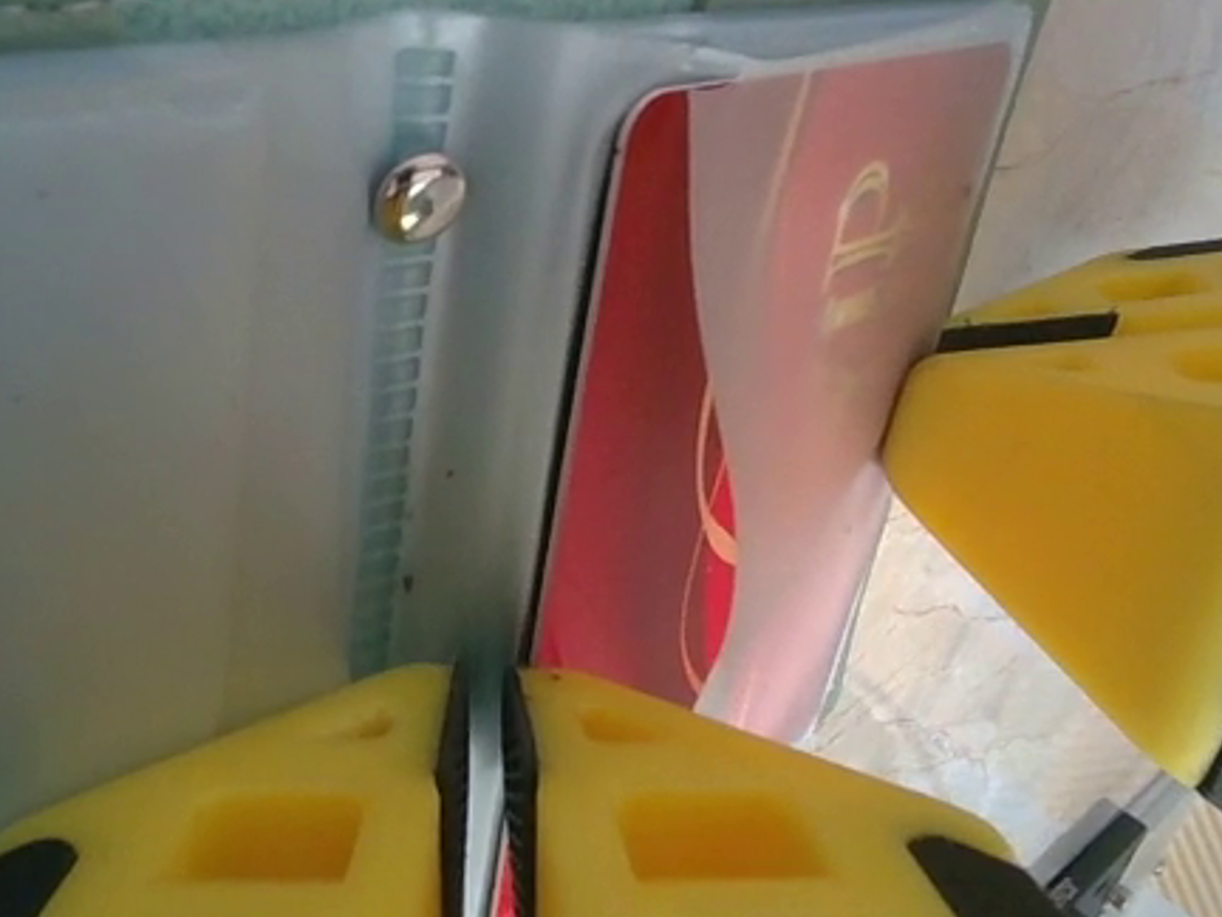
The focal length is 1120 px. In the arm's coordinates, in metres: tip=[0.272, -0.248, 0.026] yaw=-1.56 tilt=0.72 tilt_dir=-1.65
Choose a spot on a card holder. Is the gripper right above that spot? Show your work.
Card holder: at (18, 442)
Going straight down, the gripper lands at: (427, 666)
Error right in the picture ≈ -0.029 m
Error up in the picture ≈ 0.037 m
Picture right, in the arm's axes = (cos(yaw), sin(yaw)) = (cos(-1.56), sin(-1.56)) = (0.011, -1.000)
Picture up, in the arm's axes = (-sin(yaw), cos(yaw)) = (1.000, 0.011)
Move = error right × picture right + error up × picture up = -0.029 × (0.011, -1.000) + 0.037 × (1.000, 0.011) = (0.037, 0.029) m
Target = tip + move = (0.272, -0.248) + (0.037, 0.029) = (0.309, -0.219) m
Distance to move = √(0.037² + 0.029²) = 0.047 m
Lined up (within 0.02 m)? 0.047 ≥ 0.02, so no
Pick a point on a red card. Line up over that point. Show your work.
Red card: at (654, 442)
Going straight down, the gripper lands at: (427, 666)
Error right in the picture ≈ 0.021 m
Error up in the picture ≈ 0.017 m
Picture right, in the arm's axes = (cos(yaw), sin(yaw)) = (cos(-1.56), sin(-1.56)) = (0.011, -1.000)
Picture up, in the arm's axes = (-sin(yaw), cos(yaw)) = (1.000, 0.011)
Move = error right × picture right + error up × picture up = 0.021 × (0.011, -1.000) + 0.017 × (1.000, 0.011) = (0.017, -0.021) m
Target = tip + move = (0.272, -0.248) + (0.017, -0.021) = (0.289, -0.269) m
Distance to move = √(0.017² + (-0.021)²) = 0.027 m
Lined up already (within 0.02 m)? 0.027 ≥ 0.02, so no
